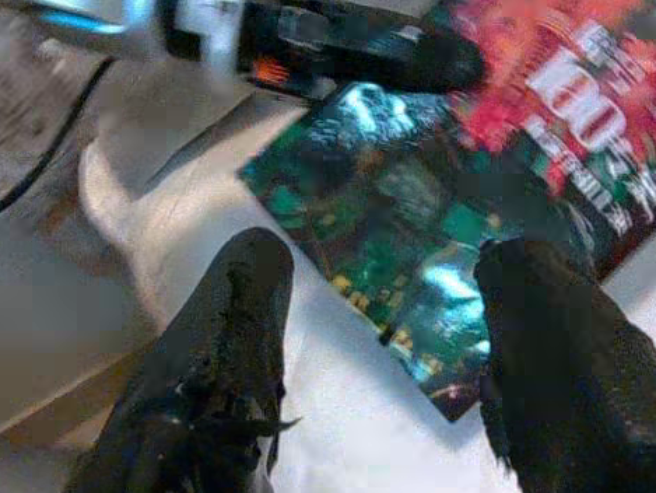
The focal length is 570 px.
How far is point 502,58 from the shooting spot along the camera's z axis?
0.243m

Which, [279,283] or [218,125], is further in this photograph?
[218,125]

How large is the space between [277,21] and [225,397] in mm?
184

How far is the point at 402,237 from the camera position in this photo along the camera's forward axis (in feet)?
0.795

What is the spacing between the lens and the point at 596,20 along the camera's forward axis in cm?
24.2

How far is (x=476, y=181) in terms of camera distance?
0.796ft

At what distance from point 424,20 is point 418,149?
0.059m

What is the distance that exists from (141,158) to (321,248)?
0.793 ft

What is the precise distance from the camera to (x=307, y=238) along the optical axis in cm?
24.4

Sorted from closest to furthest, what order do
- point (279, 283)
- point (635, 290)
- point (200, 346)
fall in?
point (200, 346)
point (279, 283)
point (635, 290)

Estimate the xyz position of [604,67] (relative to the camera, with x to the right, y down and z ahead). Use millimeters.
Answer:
(122, -79, 242)

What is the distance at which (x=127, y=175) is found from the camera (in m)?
0.439

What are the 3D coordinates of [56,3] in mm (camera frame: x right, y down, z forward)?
(-102, -91, 209)

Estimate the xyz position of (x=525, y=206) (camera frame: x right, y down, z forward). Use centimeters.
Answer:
(8.5, -1.7, 24.2)

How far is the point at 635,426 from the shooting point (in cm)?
5.8

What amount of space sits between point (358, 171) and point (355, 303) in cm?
5.6

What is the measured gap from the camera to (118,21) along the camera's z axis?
219mm

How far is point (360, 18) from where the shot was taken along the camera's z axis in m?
0.218

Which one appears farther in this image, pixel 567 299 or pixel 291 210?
pixel 291 210

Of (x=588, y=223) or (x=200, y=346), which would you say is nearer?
(x=200, y=346)

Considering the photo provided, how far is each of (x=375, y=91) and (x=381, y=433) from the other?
0.517ft

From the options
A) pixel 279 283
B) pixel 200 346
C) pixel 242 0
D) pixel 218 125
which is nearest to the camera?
pixel 200 346

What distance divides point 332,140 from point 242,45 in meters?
0.054
